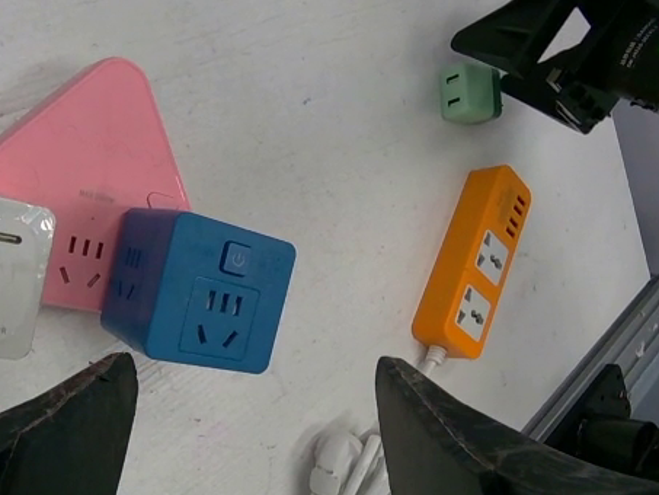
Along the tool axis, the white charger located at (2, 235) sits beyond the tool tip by 5.7 centimeters.
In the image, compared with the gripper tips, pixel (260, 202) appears higher.
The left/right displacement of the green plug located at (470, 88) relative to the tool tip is 15.6 centimeters to the right.
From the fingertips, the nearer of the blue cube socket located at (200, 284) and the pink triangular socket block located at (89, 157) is the blue cube socket.
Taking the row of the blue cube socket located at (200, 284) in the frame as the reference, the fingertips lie below it.
